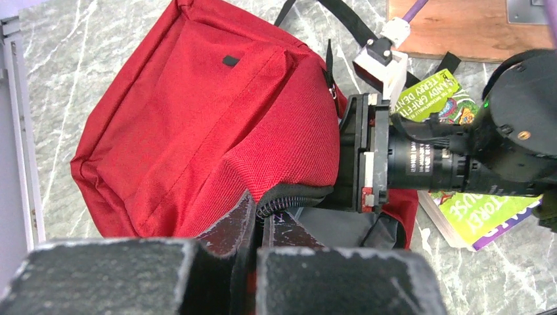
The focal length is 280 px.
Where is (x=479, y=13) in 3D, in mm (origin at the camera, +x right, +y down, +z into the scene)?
(305, -220, 422)

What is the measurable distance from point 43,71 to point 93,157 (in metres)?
0.222

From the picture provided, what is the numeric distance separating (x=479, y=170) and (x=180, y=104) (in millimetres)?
324

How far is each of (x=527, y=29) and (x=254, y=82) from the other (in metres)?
0.424

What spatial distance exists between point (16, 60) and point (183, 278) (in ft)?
2.210

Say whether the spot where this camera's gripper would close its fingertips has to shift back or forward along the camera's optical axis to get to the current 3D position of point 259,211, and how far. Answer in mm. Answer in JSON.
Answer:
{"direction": "back", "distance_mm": 44}

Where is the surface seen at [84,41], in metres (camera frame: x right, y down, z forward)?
(-0.331, -0.203, 0.479)

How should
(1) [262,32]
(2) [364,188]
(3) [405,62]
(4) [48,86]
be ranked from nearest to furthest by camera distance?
(2) [364,188], (3) [405,62], (1) [262,32], (4) [48,86]

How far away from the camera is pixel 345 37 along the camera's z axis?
0.444m

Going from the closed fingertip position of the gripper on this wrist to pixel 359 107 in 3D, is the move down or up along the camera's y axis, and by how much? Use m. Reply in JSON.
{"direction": "up", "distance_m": 0.060}

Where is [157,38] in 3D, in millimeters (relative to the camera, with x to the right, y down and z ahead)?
(-169, -170, 395)

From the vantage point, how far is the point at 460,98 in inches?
14.55

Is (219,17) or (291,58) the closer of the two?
(291,58)

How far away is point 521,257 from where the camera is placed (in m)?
0.356

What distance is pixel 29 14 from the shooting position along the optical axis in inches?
19.71

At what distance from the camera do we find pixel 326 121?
201 millimetres

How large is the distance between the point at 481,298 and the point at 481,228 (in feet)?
0.321

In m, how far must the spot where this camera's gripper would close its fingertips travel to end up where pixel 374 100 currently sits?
0.126

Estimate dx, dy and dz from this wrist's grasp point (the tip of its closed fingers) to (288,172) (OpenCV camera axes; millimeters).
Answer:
(12, -10, 13)

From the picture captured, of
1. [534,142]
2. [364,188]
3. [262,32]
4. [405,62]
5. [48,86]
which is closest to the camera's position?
[534,142]

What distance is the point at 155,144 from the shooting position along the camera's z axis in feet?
1.195

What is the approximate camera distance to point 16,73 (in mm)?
491

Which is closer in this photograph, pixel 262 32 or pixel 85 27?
pixel 262 32

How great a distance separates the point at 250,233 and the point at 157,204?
0.242 meters

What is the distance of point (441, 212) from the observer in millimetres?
329

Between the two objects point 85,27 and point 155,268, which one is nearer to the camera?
point 155,268

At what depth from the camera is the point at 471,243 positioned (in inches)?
12.44
